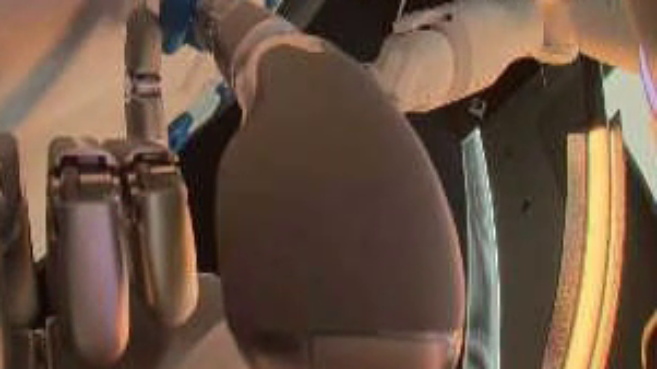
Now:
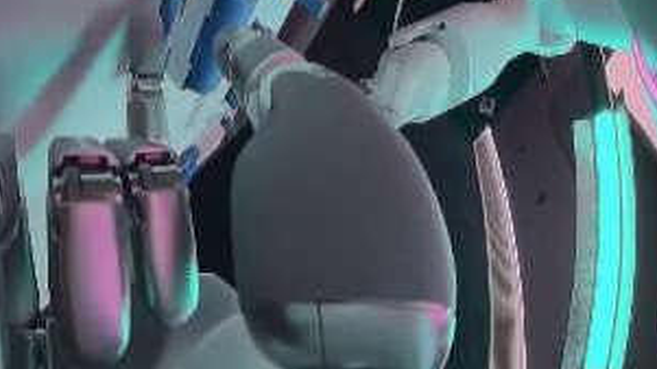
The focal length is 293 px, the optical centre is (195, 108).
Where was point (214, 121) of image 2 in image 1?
[210, 86]
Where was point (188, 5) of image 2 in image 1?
out of view
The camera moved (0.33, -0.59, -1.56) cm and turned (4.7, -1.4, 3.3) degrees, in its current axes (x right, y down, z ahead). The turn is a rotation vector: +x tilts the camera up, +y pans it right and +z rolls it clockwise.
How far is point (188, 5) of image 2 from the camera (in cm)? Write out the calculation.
Match in image 1: out of view, so can't triangulate
Depth by eye ≈ 14.8 cm
